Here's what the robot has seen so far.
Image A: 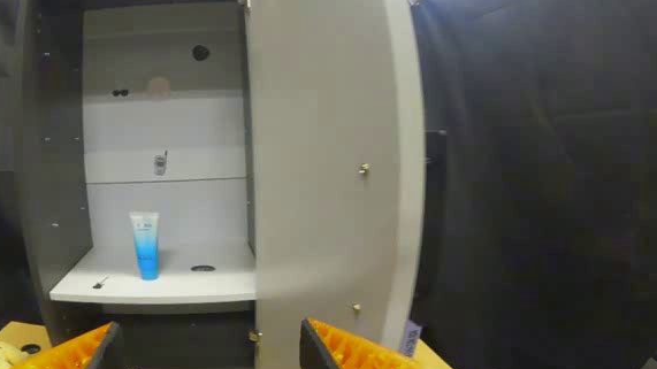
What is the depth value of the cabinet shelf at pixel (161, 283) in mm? ~541 millimeters.
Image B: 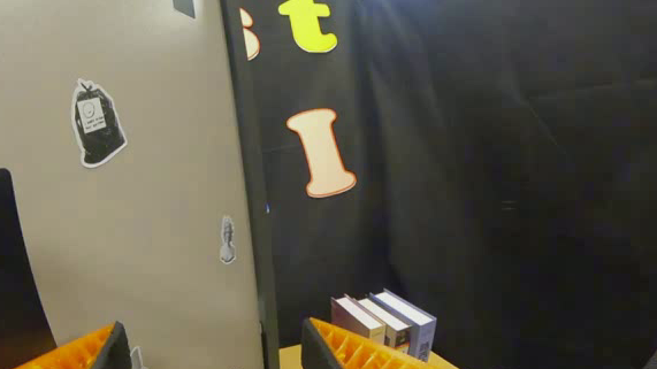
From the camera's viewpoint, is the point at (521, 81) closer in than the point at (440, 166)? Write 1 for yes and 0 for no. 1
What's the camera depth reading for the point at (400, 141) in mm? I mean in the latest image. ~1230 millimeters.
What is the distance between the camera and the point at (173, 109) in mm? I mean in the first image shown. ~711 millimeters.
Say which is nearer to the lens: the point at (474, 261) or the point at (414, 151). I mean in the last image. The point at (474, 261).
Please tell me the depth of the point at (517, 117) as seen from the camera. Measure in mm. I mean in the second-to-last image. ~976 millimeters.
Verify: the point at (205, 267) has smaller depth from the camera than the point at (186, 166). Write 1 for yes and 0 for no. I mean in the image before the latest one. 1
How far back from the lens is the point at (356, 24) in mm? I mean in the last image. ~1319 millimeters.
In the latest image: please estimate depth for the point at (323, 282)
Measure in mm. ~1179 millimeters.
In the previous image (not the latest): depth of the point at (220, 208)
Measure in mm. ~767 millimeters.
